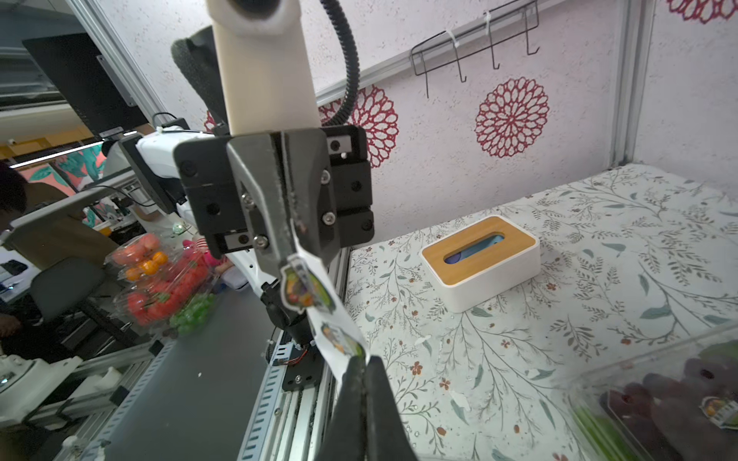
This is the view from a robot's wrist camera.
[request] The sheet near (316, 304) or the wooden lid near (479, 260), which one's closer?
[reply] The nearer one is the sheet.
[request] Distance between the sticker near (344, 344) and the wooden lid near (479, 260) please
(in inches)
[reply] It's about 15.9 inches.
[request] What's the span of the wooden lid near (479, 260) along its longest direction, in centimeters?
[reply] Best guess, 17.0 centimeters.
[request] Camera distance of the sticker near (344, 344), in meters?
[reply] The sticker near (344, 344) sits about 0.093 meters away.
